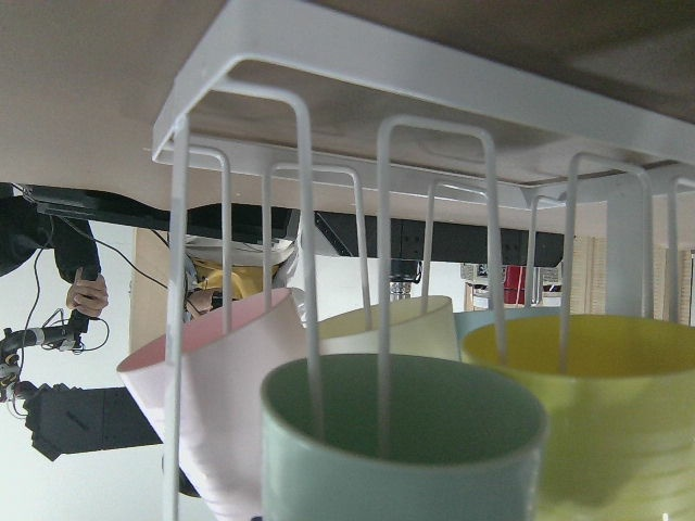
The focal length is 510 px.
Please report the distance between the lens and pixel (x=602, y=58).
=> The depth is 12.7 centimeters.
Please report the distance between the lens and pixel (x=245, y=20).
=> The depth is 10.1 centimeters.
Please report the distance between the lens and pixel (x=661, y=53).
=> The depth is 12.2 centimeters.
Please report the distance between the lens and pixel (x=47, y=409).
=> The depth is 95.5 centimeters.
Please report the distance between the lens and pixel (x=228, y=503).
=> The depth is 19.1 centimeters.
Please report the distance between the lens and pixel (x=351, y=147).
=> The depth is 23.6 centimeters.
